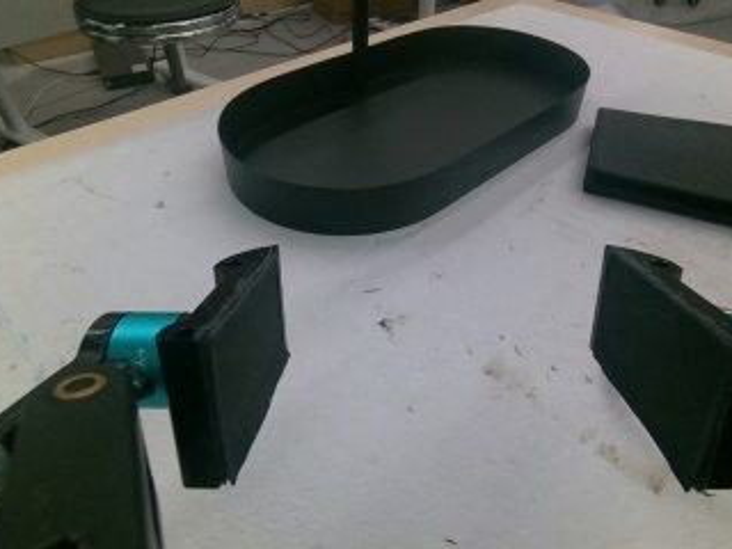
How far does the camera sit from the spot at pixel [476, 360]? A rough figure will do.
Looks like 205 mm.
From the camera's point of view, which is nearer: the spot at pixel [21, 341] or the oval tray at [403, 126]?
Pretty sure it's the spot at pixel [21, 341].
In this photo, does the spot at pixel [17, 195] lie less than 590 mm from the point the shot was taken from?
Yes.
